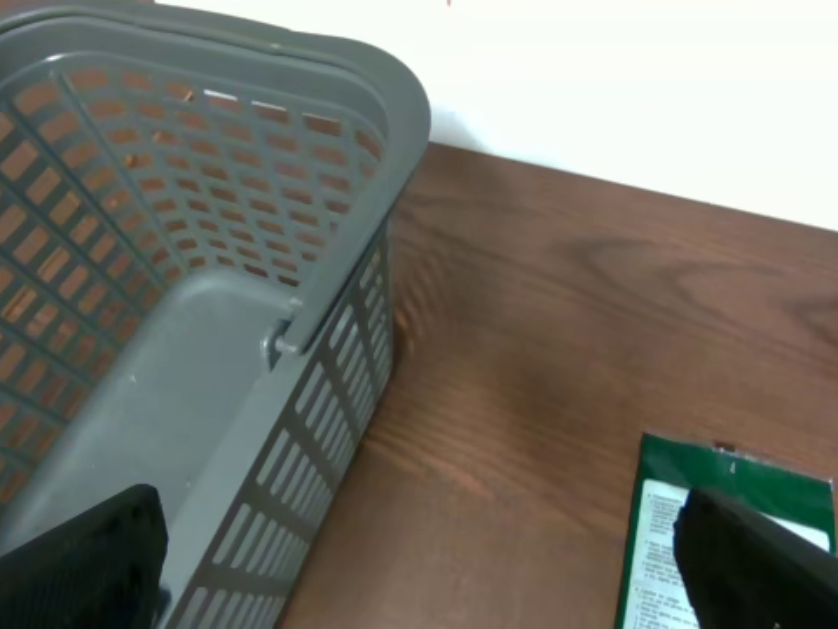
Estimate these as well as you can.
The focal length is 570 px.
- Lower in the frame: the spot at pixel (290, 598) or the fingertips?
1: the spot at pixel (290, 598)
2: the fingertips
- 1
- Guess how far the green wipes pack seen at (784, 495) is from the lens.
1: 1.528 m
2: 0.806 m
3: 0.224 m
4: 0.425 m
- 4
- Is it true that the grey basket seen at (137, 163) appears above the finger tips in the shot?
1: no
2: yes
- 2
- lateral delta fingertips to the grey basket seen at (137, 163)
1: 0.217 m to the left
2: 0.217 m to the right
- 1
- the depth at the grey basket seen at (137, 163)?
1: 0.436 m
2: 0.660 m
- 1
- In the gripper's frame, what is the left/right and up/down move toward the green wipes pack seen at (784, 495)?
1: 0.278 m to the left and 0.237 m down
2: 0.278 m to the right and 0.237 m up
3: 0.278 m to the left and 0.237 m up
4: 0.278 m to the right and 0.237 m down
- 4
